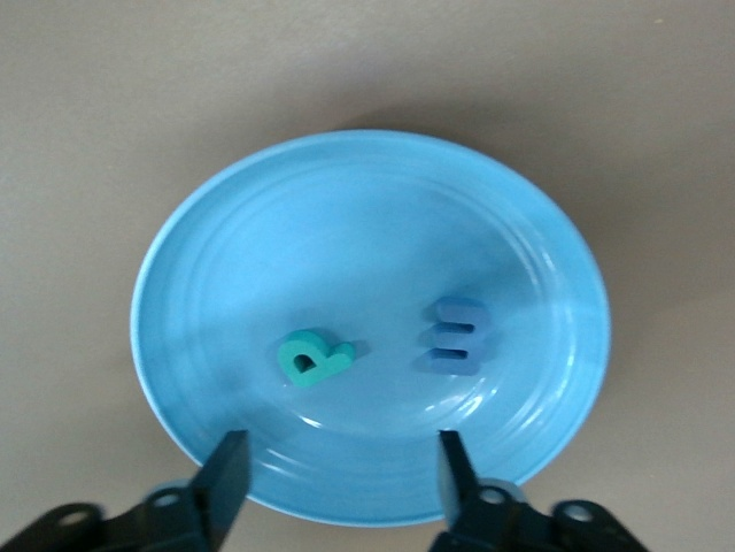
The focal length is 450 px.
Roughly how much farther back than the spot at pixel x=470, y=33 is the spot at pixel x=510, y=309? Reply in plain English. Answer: The additional distance from the camera to the spot at pixel x=510, y=309, beyond the spot at pixel x=470, y=33, is 36 millimeters.
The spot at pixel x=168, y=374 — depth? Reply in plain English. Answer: Seen from the camera, the spot at pixel x=168, y=374 lies at a depth of 194 millimeters.
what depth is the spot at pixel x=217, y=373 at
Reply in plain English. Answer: Seen from the camera, the spot at pixel x=217, y=373 lies at a depth of 204 millimeters.
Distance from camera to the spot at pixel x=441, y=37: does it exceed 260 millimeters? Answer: no
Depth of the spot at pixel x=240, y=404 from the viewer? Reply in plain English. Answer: In camera coordinates, the spot at pixel x=240, y=404 has a depth of 212 millimeters.
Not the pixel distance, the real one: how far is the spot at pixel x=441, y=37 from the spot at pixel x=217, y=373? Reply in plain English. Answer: The spot at pixel x=217, y=373 lies at a distance from the spot at pixel x=441, y=37 of about 167 millimeters.
